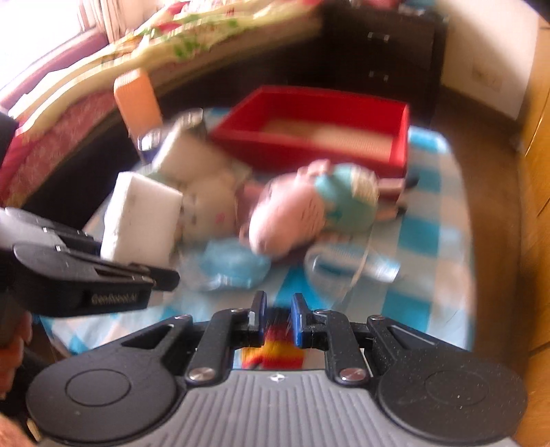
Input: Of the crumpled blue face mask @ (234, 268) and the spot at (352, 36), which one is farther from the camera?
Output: spot at (352, 36)
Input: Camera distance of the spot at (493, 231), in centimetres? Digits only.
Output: 56.8
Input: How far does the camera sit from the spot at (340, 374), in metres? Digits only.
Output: 0.055
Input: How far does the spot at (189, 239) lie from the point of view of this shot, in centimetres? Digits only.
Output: 30.2
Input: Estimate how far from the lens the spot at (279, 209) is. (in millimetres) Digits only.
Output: 240
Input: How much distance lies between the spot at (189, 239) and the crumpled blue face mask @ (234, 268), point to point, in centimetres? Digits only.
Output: 7.6
